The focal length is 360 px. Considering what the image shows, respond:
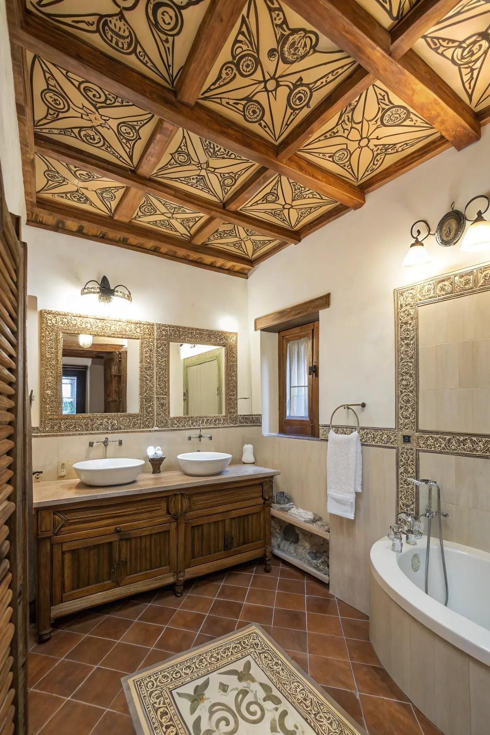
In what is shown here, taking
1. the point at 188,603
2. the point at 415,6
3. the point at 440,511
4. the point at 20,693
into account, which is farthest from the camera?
the point at 188,603

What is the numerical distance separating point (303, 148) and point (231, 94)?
0.56m

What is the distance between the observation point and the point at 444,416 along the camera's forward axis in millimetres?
2006

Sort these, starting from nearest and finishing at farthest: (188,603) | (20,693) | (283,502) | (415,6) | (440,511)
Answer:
1. (20,693)
2. (415,6)
3. (440,511)
4. (188,603)
5. (283,502)

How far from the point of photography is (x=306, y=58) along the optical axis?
1.47 m

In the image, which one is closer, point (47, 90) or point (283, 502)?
point (47, 90)

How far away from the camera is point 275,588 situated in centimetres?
264

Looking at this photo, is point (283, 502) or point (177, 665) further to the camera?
point (283, 502)

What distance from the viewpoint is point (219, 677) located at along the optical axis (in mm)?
1793

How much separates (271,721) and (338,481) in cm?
131

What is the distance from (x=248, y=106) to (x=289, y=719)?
282 centimetres

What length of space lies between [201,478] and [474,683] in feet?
6.12

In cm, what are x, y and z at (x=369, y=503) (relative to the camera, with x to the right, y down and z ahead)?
(83, 90, 237)

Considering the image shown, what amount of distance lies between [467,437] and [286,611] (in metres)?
1.61

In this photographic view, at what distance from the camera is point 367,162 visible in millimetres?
2182

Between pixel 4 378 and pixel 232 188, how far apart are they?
2.03m

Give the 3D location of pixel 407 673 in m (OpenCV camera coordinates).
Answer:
(0.76, 1.42, 1.66)

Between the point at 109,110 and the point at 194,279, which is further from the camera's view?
the point at 194,279

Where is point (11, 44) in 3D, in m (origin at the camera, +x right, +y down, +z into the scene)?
(-0.86, -1.20, 1.32)

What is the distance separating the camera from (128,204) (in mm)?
2510

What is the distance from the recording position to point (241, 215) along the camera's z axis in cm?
271

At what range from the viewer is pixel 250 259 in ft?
11.9

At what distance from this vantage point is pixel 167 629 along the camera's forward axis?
7.15 feet
